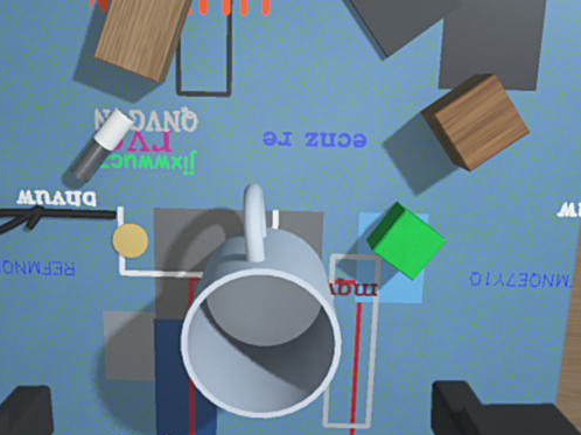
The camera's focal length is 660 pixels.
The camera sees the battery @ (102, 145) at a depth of 40 centimeters.
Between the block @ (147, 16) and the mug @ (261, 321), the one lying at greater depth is the mug.
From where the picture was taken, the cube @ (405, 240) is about 40 centimeters away.
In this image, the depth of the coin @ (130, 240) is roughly 43 centimeters.
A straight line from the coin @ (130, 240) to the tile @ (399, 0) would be 22 centimeters long.
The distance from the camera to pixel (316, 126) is 42 centimeters.
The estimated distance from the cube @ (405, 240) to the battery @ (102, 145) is 19 centimeters.
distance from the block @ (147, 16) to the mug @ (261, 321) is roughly 20 centimeters
